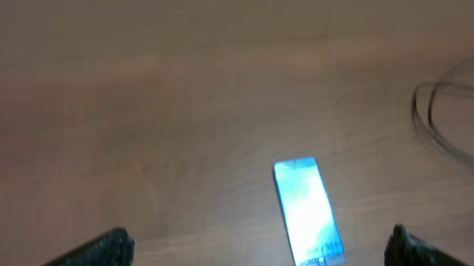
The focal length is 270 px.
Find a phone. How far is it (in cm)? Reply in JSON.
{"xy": [315, 239], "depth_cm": 39.4}
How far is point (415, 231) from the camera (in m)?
0.418
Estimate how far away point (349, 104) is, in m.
0.523
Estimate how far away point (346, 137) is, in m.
0.488
